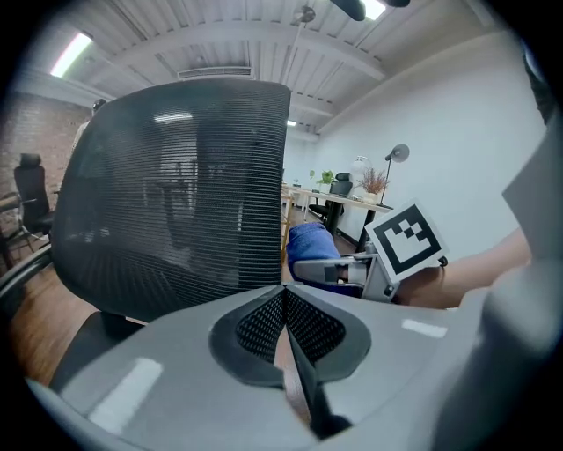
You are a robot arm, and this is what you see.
Calculate the distance from the surface at (335, 189) to the surface at (382, 268). Answer in centimetres. Leave out the unit.
258.4
When you look at this picture and think about how far things are from the camera, which would you say is nearer, the surface at (382, 268) or the surface at (197, 128)?
surface at (382, 268)
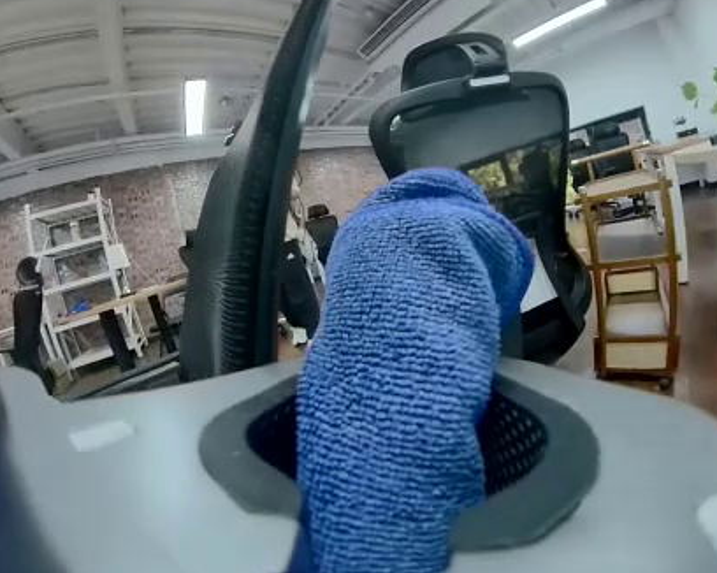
Calculate the distance from the surface at (192, 152) to the surface at (188, 222). Answer in centimetres. Leave out the unit.
104.7
When you look at this picture and think about how far things are from the camera, which would you say is nearer, the surface at (572, 354) or the surface at (188, 222)?
surface at (572, 354)
